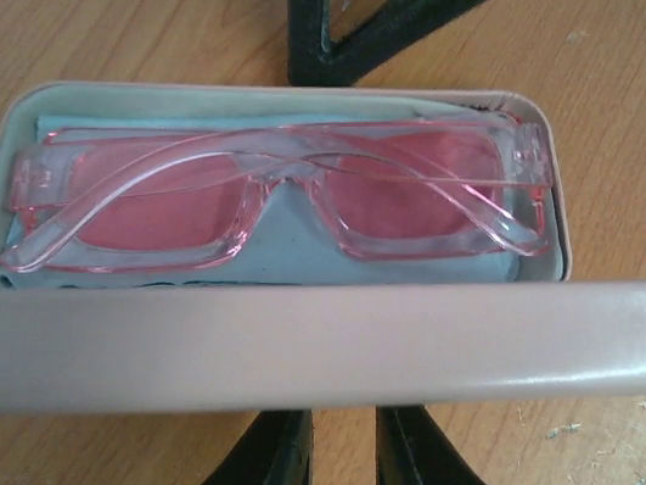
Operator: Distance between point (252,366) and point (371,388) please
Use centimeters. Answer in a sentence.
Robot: The real-world distance between point (252,366) and point (371,388) is approximately 1.7 cm.
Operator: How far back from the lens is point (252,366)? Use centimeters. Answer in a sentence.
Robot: The depth of point (252,366) is 6.8 cm.
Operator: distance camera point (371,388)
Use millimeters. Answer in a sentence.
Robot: Point (371,388) has a depth from the camera of 69 mm.
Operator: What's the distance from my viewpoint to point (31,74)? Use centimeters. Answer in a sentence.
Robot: The camera is separated from point (31,74) by 16.1 cm.
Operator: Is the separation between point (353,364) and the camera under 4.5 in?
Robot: yep
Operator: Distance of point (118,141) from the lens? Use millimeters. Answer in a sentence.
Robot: Point (118,141) sits 144 mm from the camera.
